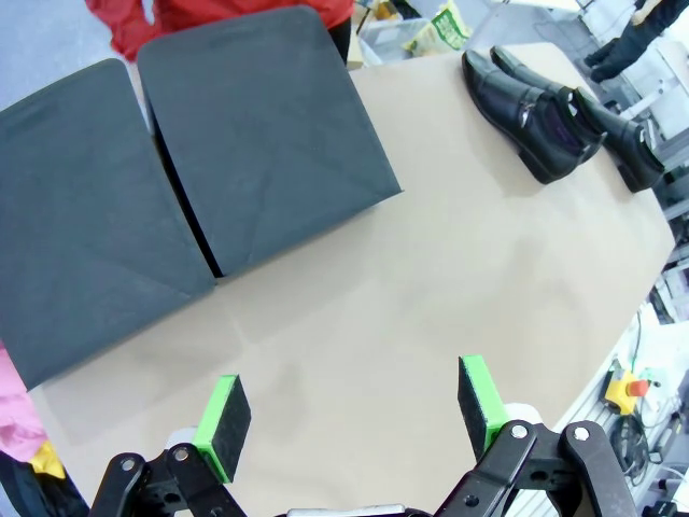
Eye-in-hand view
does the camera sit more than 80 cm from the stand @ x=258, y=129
no
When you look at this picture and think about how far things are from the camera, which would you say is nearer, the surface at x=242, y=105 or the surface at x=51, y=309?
the surface at x=51, y=309
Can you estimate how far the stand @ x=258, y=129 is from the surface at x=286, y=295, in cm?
17.5 cm
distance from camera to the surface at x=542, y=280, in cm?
53.4 cm
